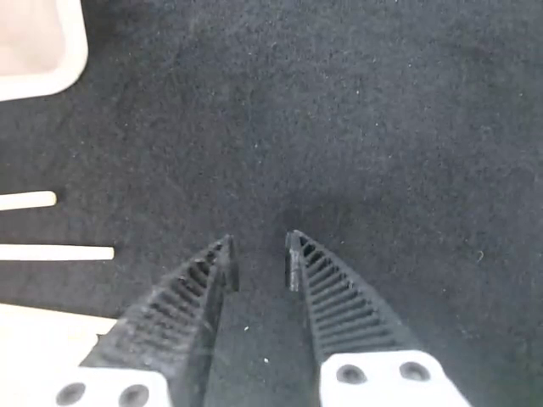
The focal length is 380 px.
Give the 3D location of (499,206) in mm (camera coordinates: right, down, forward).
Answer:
(94, 3, 157)

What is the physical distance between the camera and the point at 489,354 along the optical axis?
0.156m

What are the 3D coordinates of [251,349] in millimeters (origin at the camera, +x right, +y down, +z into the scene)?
(-6, 61, 155)

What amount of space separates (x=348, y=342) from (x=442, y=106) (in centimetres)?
11.4

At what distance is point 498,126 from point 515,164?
0.017 meters

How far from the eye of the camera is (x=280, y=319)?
6.14 inches

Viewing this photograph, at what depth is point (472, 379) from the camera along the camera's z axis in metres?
0.156

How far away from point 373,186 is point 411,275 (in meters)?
0.040

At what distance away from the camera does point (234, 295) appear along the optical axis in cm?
15.6

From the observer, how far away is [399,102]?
158mm

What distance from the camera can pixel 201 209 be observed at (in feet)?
0.517

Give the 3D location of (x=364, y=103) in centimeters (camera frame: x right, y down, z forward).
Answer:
(4.0, -3.9, 15.8)

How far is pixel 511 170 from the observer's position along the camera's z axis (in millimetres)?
157

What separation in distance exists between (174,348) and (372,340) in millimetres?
44

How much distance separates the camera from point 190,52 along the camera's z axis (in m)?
0.159

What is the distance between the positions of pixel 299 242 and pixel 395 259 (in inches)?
2.12

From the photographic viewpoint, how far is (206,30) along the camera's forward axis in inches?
6.25

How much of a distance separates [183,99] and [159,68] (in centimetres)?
1.6
